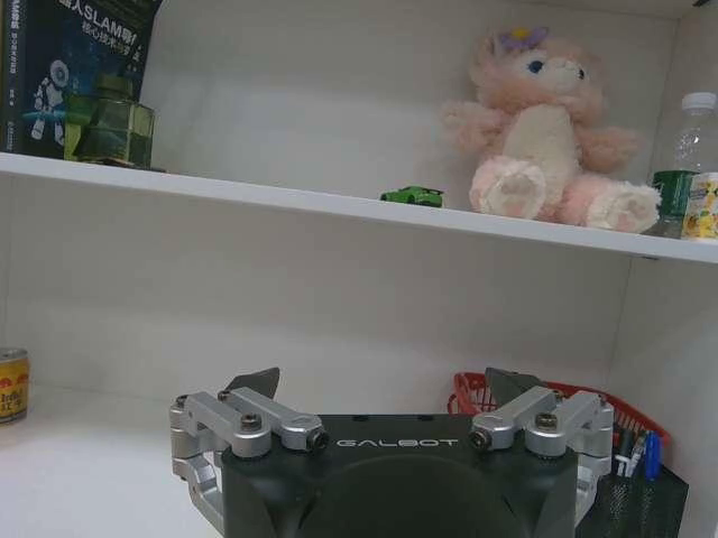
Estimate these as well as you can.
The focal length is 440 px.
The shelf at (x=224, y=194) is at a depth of 43.6 centimeters.
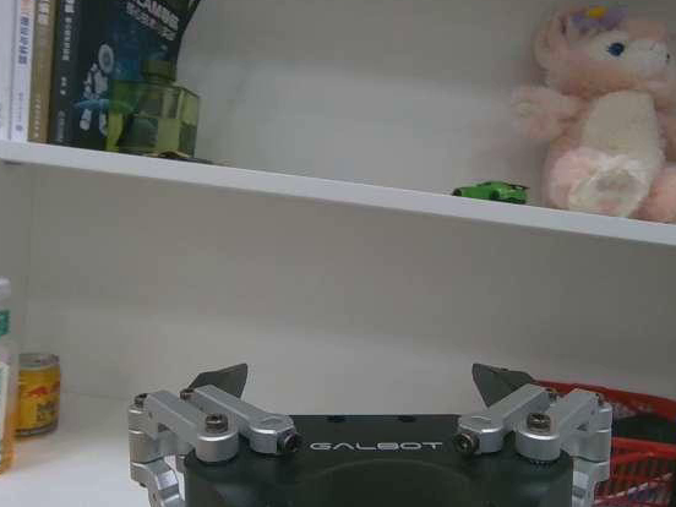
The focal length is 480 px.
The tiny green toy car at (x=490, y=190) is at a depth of 49.2 centimeters.
